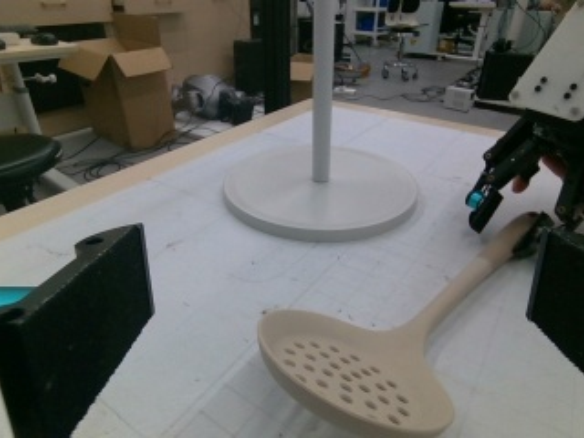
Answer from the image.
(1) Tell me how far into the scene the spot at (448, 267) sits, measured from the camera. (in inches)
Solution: About 12.7 inches.
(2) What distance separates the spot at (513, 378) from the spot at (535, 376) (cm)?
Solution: About 1.4 centimeters.
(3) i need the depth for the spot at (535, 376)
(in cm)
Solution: About 23.2 centimeters.
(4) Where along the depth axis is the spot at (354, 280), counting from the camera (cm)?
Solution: About 30.9 centimeters.
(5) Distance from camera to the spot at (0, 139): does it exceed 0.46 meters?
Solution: Yes.
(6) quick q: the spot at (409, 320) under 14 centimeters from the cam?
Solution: No.
